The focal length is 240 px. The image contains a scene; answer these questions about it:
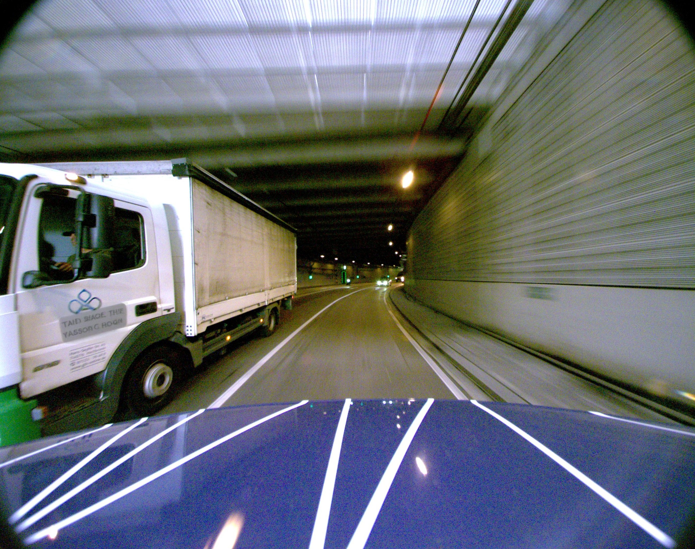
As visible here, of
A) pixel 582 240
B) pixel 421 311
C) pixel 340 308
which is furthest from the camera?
pixel 340 308

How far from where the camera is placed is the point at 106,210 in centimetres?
238

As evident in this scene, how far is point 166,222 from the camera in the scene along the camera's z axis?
3.17 meters

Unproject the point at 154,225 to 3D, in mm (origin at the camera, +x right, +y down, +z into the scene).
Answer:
(-2267, -603, 2842)

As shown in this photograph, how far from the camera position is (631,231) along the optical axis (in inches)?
108

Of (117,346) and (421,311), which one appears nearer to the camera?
(117,346)

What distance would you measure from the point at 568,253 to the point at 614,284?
2.51 ft

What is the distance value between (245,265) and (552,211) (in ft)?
17.4

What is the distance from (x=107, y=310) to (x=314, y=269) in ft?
112

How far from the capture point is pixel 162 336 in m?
2.87

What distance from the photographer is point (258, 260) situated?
17.3 feet

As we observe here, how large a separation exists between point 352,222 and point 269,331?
10363 millimetres

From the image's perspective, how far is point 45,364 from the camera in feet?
6.02

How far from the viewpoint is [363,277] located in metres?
57.1

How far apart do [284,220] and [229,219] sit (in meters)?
10.1

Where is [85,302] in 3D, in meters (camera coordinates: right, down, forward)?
(-2.26, 0.22, 2.10)

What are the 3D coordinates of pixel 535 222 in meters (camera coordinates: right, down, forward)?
(3.21, -0.94, 4.20)

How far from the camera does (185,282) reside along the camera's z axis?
3168mm

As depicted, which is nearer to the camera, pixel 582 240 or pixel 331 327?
pixel 582 240

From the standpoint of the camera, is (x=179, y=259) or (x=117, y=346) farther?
(x=179, y=259)

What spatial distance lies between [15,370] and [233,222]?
3049 mm

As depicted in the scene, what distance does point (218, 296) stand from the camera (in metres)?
3.78

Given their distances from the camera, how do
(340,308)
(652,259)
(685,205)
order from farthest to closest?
(340,308) > (652,259) > (685,205)
